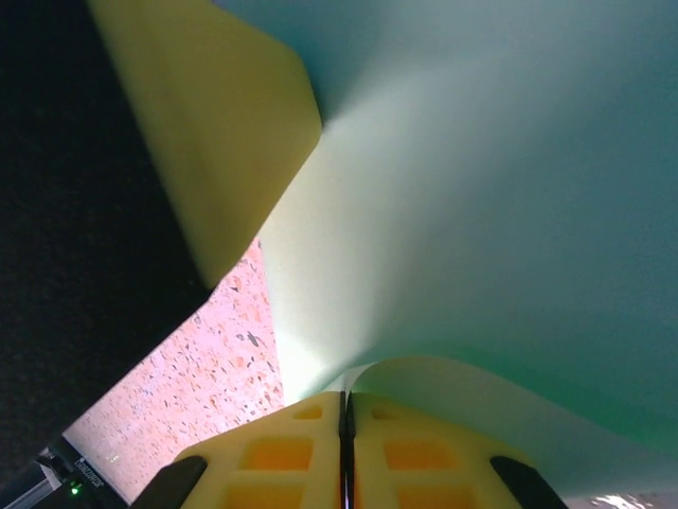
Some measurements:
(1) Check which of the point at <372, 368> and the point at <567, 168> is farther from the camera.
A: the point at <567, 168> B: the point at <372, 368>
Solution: B: the point at <372, 368>
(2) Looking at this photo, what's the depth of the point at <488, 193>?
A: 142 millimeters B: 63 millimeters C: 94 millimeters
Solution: B: 63 millimeters
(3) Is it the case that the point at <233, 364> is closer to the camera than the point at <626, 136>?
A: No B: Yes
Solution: A: No
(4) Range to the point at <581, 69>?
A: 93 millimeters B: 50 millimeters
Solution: B: 50 millimeters
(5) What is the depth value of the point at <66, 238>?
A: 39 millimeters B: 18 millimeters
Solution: A: 39 millimeters
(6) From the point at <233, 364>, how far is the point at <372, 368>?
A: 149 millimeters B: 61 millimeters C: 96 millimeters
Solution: B: 61 millimeters
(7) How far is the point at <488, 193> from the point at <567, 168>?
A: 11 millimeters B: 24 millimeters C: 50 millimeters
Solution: A: 11 millimeters
